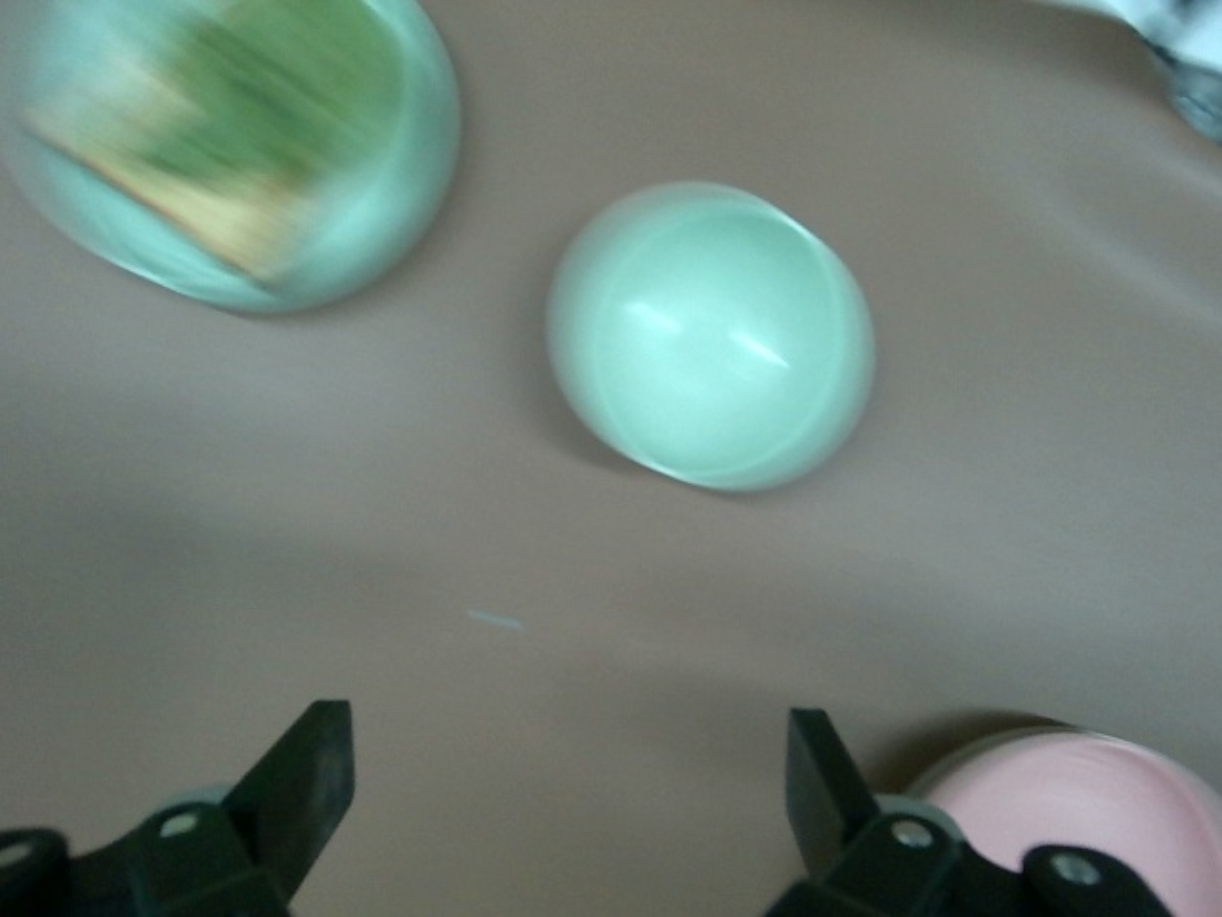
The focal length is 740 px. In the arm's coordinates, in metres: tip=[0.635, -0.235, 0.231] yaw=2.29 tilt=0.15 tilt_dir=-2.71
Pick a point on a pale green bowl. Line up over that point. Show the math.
Pale green bowl: pixel (711, 342)
Spot straight below the gripper: (580, 609)
Gap right in the image ≈ 0.070 m
Gap up in the image ≈ 0.138 m
Image right, in the arm's axes = (cos(yaw), sin(yaw)) = (cos(2.29), sin(2.29)) = (-0.659, 0.752)
Image up, in the arm's axes = (-sin(yaw), cos(yaw)) = (-0.752, -0.659)
Move = gap right · image right + gap up · image up = 0.070 · (-0.659, 0.752) + 0.138 · (-0.752, -0.659) = (-0.150, -0.038) m
New position = tip + move = (0.635, -0.235) + (-0.150, -0.038) = (0.485, -0.273) m
Distance to move = √((-0.150)² + (-0.038)²) = 0.155 m
Lined up already (within 0.02 m)? 0.155 ≥ 0.02, so no
